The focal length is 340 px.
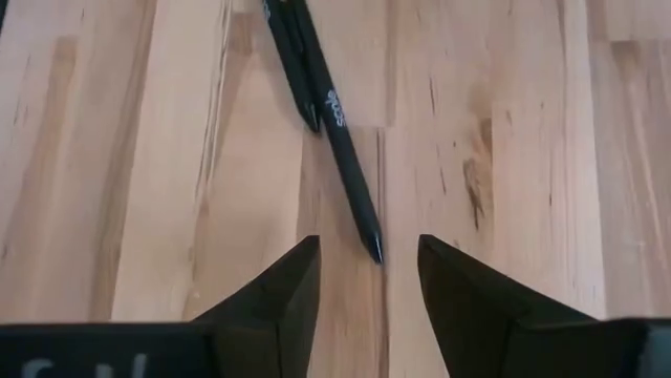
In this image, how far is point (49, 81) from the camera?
185 mm

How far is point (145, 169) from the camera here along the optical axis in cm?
17.1

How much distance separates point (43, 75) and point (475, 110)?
0.755 ft

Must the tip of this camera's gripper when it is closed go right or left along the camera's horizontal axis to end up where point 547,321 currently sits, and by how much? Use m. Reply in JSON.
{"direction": "right", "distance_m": 0.024}

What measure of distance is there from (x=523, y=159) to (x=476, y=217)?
1.34 inches

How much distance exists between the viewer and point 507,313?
60mm

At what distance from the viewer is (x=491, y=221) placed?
0.490 ft

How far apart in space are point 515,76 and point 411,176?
0.068 meters

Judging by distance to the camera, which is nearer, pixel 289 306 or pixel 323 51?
pixel 289 306

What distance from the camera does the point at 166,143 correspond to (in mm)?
172

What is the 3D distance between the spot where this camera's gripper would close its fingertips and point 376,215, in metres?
0.042

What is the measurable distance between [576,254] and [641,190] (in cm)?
4.0

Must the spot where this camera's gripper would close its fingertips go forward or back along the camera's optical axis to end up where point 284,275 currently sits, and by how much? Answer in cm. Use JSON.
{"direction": "back", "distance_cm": 3.3}

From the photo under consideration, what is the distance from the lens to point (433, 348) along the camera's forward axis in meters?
0.144

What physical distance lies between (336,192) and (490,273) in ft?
0.300

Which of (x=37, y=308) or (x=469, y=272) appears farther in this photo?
(x=37, y=308)

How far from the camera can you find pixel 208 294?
159mm

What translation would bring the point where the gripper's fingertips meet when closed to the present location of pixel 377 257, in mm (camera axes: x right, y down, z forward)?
(5, 10, 37)

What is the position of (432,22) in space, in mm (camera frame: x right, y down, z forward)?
(45, -82, 167)

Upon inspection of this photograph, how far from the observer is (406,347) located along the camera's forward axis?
0.146m

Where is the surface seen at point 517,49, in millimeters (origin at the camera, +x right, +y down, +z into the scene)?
(83, -66, 160)

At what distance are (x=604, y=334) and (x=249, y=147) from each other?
6.02 inches

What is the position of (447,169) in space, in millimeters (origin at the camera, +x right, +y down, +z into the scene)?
(48, -10, 155)

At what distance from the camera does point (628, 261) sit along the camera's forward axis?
0.463 feet

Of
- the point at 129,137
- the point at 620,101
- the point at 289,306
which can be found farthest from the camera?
the point at 129,137

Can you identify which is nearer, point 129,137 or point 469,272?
point 469,272

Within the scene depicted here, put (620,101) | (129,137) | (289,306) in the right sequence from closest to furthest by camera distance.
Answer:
(289,306)
(620,101)
(129,137)
